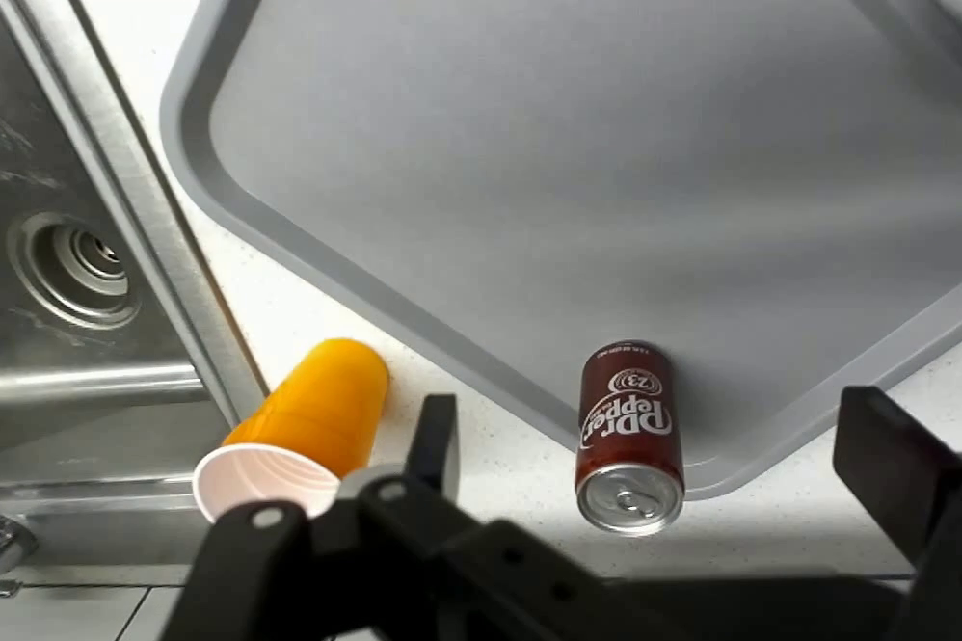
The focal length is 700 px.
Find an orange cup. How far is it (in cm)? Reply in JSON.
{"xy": [326, 395], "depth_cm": 40.2}
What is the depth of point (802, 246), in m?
0.38
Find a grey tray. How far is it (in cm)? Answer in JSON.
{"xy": [625, 173], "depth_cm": 36.7}
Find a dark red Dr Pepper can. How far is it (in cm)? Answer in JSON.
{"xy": [629, 410], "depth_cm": 37.4}
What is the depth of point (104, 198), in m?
0.42
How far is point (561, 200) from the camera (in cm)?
38.0
